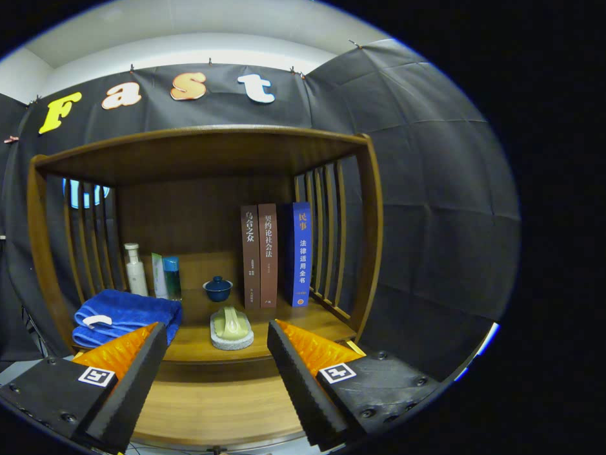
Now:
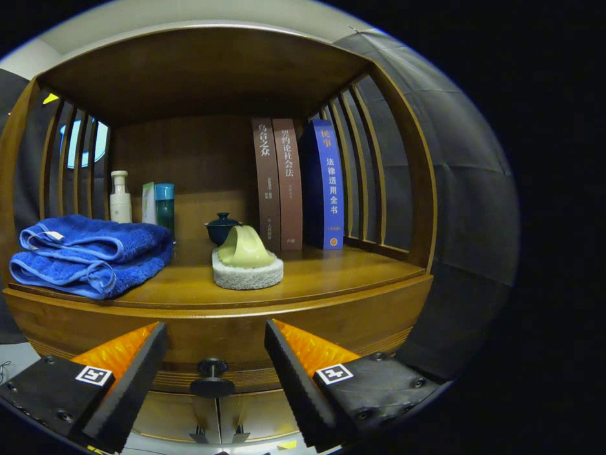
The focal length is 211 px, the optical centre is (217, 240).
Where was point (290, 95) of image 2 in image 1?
[277, 166]
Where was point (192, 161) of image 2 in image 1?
[190, 225]
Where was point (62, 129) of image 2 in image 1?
[76, 206]
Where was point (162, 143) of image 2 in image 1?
[164, 206]
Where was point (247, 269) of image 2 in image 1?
[231, 341]
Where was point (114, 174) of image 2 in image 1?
[128, 248]
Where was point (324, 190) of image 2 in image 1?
[296, 265]
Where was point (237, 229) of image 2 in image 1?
[225, 310]
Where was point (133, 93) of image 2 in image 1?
[135, 171]
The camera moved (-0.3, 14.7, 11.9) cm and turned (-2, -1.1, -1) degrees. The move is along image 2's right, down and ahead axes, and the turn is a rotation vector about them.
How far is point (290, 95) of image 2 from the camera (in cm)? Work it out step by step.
Same point in image 1: (277, 166)
Lens distortion: too large to triangulate
Depth by eye ≈ 33.3 cm
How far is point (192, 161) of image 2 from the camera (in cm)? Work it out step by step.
Same point in image 1: (190, 225)
Lens distortion: too large to triangulate
Depth by eye ≈ 48.0 cm
